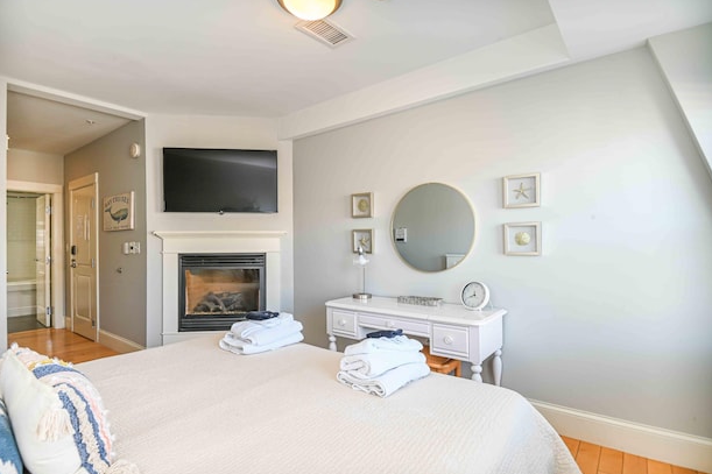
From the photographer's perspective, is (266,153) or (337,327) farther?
(266,153)

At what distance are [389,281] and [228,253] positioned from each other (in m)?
1.66

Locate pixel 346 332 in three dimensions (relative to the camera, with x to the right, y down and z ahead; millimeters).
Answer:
(-70, 714, 2907)

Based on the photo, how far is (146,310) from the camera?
384cm

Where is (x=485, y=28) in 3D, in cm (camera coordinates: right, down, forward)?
(77, -125, 233)

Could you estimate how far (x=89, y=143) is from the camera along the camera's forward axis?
189 inches

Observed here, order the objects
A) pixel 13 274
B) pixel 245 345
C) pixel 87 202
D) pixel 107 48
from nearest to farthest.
pixel 245 345 < pixel 107 48 < pixel 87 202 < pixel 13 274

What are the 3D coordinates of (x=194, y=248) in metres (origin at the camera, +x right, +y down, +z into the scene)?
(-1.58, 0.11, 3.79)

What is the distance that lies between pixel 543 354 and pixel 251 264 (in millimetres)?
2653

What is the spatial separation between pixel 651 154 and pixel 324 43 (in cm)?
200

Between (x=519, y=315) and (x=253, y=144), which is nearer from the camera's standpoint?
(x=519, y=315)

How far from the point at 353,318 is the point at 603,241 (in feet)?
5.46

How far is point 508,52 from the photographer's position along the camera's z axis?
2.47 metres

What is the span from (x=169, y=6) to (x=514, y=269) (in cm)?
255

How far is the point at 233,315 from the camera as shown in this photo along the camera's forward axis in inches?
151

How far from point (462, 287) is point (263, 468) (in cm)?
209

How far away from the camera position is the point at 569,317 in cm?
237

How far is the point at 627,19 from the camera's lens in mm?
1915

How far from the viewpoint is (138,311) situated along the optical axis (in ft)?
13.0

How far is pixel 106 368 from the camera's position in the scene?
174 centimetres

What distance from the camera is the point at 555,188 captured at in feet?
7.93

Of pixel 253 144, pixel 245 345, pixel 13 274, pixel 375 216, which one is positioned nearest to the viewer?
pixel 245 345

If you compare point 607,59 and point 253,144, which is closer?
point 607,59
